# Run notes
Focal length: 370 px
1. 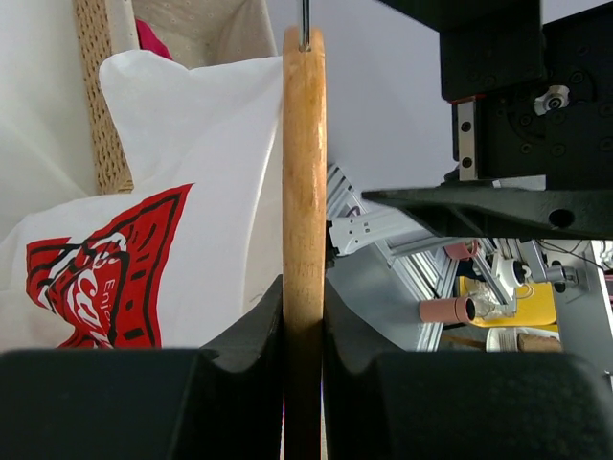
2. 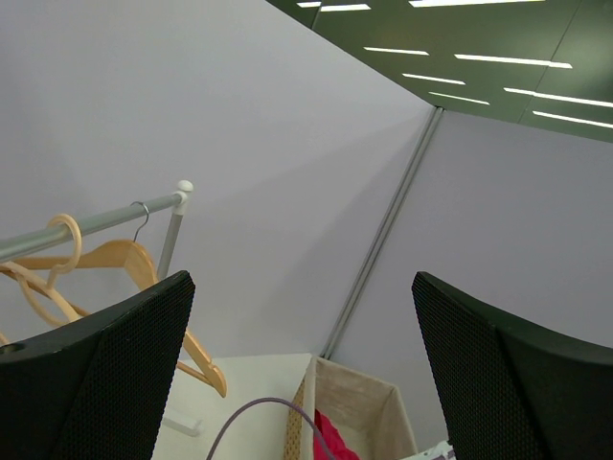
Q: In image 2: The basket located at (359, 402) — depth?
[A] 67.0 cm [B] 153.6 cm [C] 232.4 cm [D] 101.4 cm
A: [D]
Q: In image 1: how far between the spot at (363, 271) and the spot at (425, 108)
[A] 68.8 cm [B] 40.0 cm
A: [B]
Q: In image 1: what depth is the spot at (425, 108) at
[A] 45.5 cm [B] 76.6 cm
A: [B]
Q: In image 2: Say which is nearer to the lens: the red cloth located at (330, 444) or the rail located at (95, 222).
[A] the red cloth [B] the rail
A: [B]
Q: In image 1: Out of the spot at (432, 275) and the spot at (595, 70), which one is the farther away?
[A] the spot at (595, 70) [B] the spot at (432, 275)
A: [B]
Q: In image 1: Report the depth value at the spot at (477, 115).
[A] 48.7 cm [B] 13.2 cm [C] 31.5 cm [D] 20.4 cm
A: [D]
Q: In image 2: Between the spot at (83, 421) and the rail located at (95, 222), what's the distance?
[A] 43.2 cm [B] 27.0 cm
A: [A]
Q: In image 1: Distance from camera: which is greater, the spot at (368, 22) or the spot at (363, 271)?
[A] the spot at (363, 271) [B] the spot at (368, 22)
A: [A]
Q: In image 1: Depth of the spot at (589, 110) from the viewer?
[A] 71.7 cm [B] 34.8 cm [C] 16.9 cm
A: [C]
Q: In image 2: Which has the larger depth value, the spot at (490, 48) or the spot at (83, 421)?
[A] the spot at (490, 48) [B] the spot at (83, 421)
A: [A]
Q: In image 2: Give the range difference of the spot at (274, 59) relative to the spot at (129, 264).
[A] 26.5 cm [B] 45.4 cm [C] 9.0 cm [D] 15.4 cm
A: [A]
